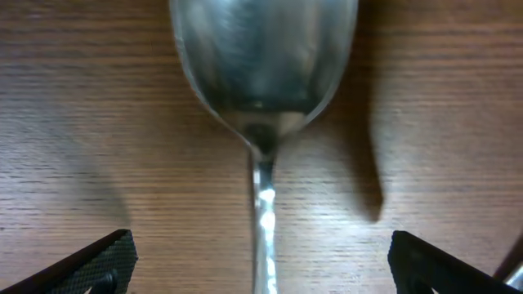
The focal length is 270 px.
- From the camera, how far is the metal spoon at (261, 82)?
- about 6.7 cm
- In the wrist-mounted camera's picture, how far above or below the tool's aim does the metal spoon at (261, 82) appear?
- 5.8 cm up
- How far do the fingertips need to slide left or right to match up with the metal spoon at (261, 82)?
- 0.1 cm to the right
